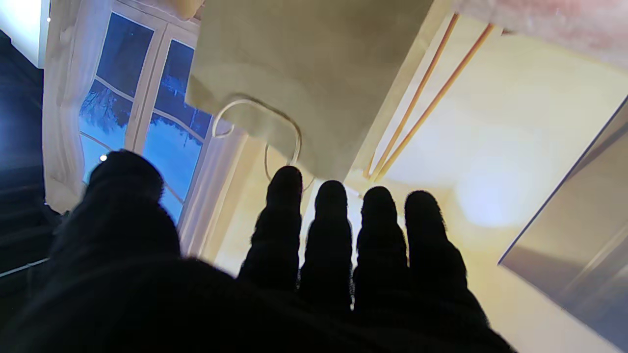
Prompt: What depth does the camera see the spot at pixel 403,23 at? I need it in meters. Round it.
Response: It's 0.20 meters away.

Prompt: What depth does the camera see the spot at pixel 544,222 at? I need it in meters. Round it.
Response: It's 0.53 meters away.

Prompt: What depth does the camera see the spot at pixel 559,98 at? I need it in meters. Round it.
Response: It's 0.49 meters away.

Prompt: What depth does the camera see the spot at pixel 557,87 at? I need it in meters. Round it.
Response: It's 0.49 meters away.

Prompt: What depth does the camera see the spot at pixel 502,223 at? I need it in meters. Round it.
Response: It's 0.56 meters away.

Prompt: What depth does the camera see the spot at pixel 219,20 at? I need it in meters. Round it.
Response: It's 0.26 meters away.

